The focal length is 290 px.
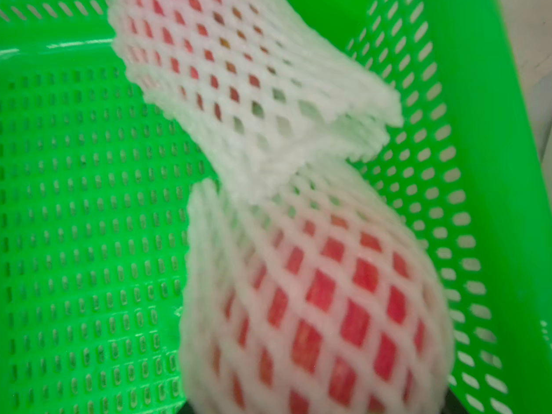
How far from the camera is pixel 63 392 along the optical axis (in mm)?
168

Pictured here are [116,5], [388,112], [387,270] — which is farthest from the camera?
[116,5]

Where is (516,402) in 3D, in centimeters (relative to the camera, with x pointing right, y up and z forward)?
(7.7, -5.8, 8.4)

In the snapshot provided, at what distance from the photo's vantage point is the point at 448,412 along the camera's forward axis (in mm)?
62

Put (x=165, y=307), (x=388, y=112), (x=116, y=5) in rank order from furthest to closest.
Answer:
(x=165, y=307)
(x=116, y=5)
(x=388, y=112)

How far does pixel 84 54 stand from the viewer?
183mm

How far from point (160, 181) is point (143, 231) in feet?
0.088

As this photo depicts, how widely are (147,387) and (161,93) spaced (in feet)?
0.455

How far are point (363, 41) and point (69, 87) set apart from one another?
6.38 inches

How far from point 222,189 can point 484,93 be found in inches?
3.42

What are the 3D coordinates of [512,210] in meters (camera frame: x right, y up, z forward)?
(0.071, -0.001, 0.078)

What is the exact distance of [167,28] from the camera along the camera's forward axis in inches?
4.06

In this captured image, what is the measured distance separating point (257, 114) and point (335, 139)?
0.024 meters

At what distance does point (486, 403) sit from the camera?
96 mm

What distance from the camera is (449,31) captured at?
0.296ft

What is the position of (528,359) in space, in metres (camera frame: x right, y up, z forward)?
(0.076, -0.043, 0.078)

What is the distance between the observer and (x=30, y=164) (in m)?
0.179

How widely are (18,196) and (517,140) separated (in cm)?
22.7

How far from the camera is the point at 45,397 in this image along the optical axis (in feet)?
0.553

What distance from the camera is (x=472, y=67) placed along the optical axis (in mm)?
85

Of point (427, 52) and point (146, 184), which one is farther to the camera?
point (146, 184)

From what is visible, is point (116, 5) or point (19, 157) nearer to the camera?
point (116, 5)
